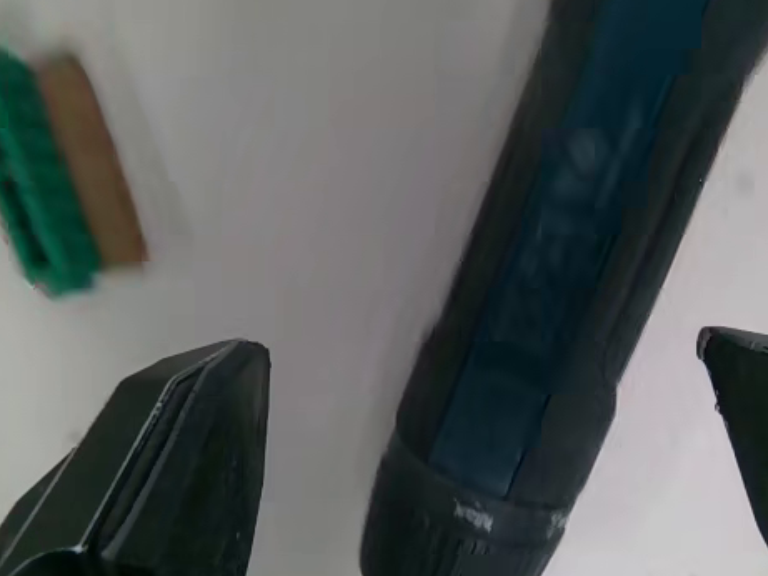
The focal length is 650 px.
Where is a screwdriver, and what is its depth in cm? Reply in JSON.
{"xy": [602, 230], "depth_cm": 10.8}
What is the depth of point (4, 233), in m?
0.140
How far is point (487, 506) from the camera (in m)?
0.117
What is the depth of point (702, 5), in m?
0.101
